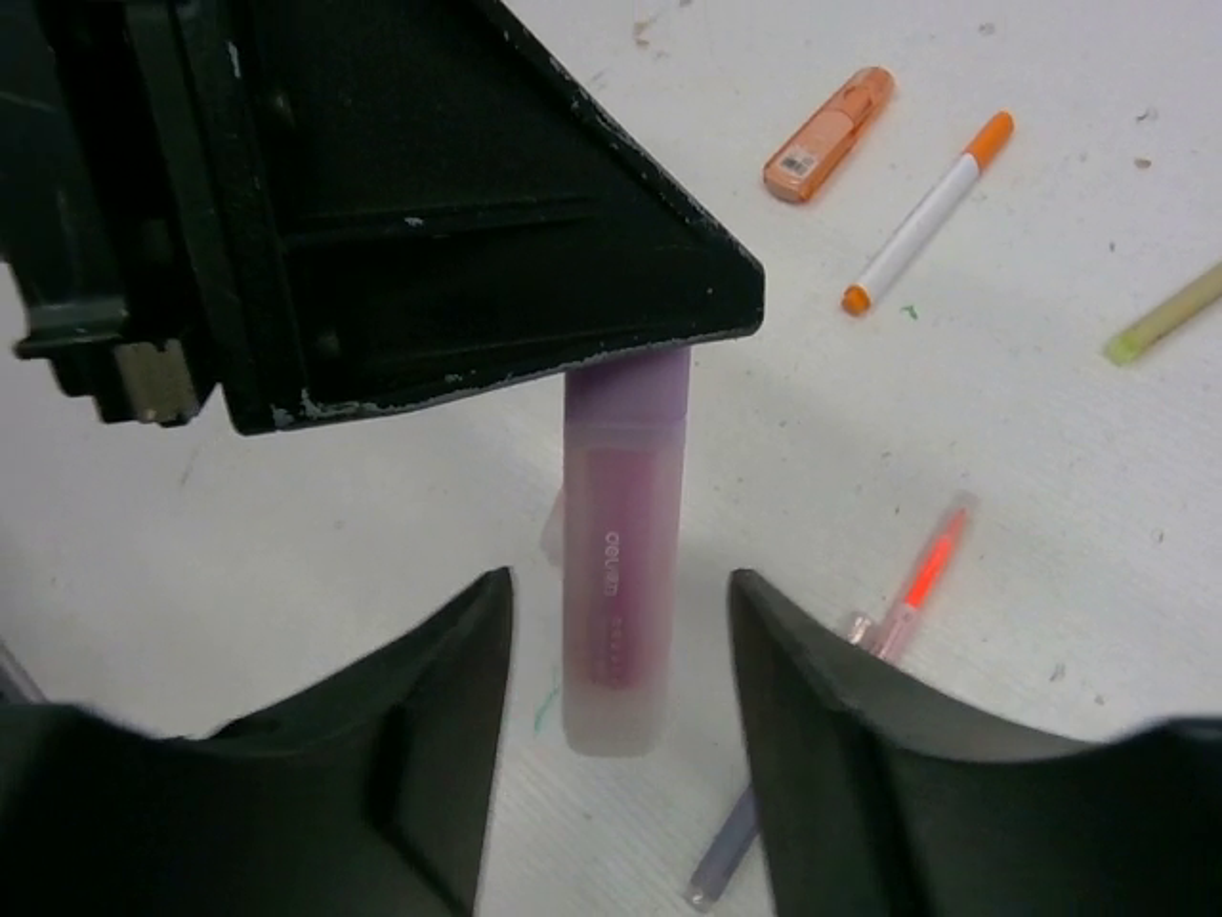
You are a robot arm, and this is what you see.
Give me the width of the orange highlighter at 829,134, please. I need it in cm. 2.5 centimeters
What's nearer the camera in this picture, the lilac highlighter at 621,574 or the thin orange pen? The lilac highlighter
